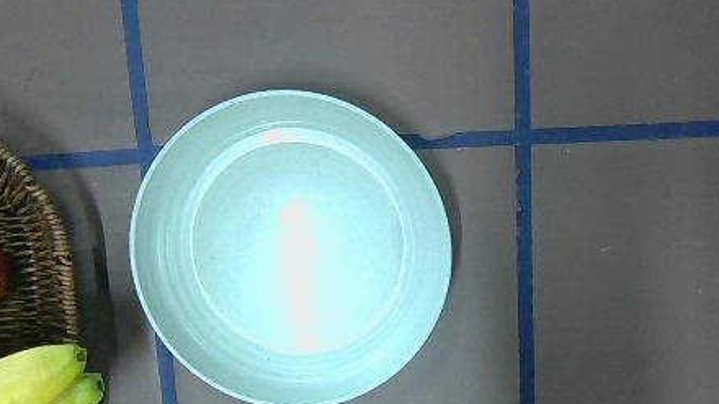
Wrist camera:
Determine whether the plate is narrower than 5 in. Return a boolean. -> False
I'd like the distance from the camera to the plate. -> Roughly 19.1 in
